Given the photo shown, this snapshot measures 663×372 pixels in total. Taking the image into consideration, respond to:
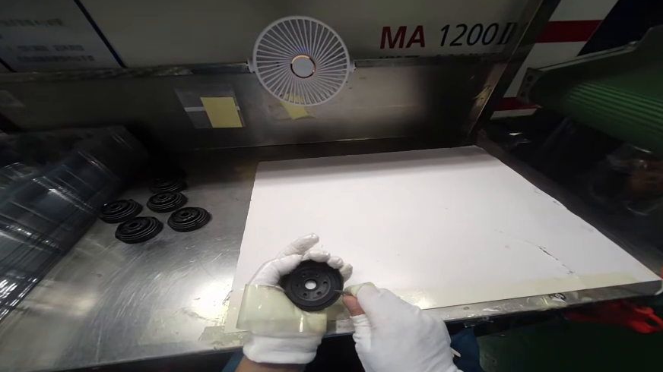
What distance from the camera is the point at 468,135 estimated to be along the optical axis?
68.9 cm

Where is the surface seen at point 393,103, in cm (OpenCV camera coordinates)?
(15.9, -27.3, 63.5)

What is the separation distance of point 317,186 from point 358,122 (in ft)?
0.931

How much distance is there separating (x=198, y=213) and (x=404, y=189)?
382mm

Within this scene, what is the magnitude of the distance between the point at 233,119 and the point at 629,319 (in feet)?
2.790

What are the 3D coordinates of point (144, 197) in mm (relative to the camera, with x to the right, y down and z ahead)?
(-359, 30, 464)

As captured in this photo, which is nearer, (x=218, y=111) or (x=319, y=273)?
(x=319, y=273)

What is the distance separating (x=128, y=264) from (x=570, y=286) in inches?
24.24

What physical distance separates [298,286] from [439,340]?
144 mm

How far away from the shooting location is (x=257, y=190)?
0.488 m

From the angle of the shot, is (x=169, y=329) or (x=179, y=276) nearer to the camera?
(x=169, y=329)

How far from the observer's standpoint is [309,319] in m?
0.204

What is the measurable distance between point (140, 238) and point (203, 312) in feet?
0.669

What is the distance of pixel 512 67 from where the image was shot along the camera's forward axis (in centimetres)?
54.1

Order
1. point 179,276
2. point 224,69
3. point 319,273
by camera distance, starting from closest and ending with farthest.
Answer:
point 319,273
point 179,276
point 224,69

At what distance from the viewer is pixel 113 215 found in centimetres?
42.2

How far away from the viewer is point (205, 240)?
377 mm

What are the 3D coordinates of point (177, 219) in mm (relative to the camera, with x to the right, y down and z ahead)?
(-260, 76, 401)

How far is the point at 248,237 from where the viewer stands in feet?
1.235

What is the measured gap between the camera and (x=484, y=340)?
78.3 cm

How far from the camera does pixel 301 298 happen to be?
0.228 meters

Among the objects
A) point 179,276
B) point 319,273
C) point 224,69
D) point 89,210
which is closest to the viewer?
point 319,273
